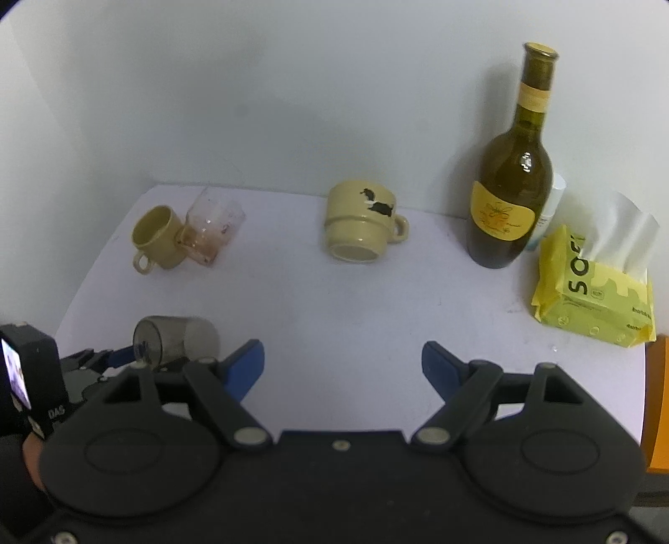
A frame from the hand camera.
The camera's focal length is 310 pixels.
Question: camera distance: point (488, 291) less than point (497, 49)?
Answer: Nope.

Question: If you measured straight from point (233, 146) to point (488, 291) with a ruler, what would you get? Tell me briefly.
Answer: Roughly 0.412 m.

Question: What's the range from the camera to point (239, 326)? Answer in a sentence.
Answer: I'd say 0.367 m.

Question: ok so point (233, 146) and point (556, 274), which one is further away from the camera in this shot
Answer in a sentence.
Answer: Point (233, 146) is farther.

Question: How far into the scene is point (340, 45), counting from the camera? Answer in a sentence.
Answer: It's roughly 0.248 m from the lens.

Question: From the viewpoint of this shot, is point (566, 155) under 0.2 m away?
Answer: Nope.

